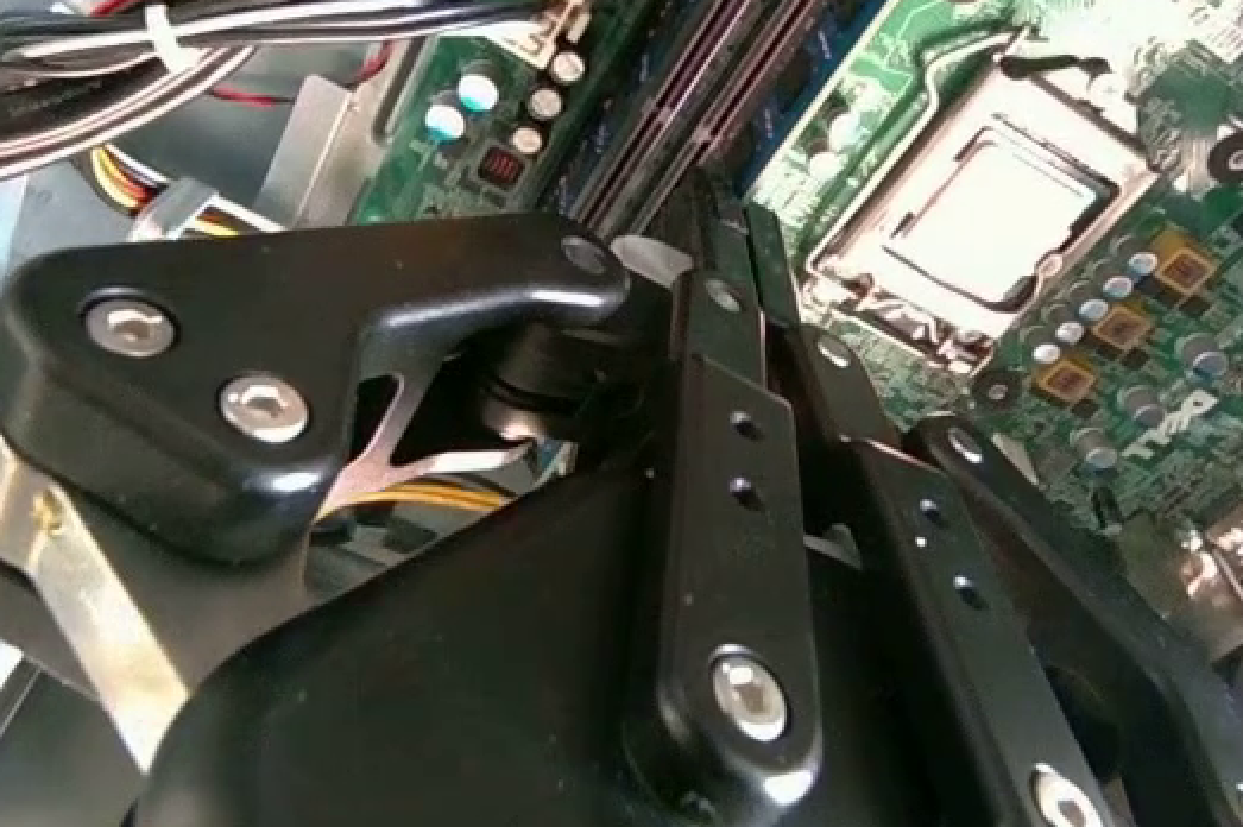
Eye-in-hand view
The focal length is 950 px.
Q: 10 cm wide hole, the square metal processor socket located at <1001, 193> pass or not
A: Yes.
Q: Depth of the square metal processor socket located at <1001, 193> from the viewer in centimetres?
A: 19.6 cm.
